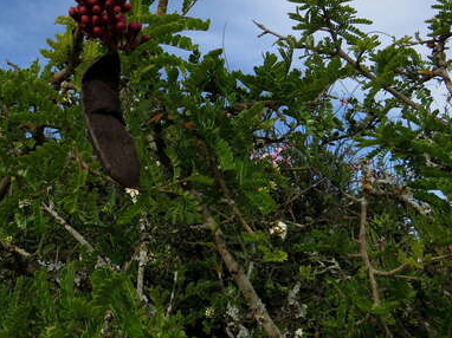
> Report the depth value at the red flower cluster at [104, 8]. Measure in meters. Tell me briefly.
I'd say 0.561 m.
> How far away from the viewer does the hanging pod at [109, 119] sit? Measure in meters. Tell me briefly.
That's 0.572 m.
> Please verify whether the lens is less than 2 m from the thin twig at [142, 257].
Yes
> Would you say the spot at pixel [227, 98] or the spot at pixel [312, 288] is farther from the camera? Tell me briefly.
The spot at pixel [312, 288] lies farther out.
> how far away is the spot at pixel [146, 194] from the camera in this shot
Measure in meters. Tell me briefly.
Somewhere near 0.673 m.
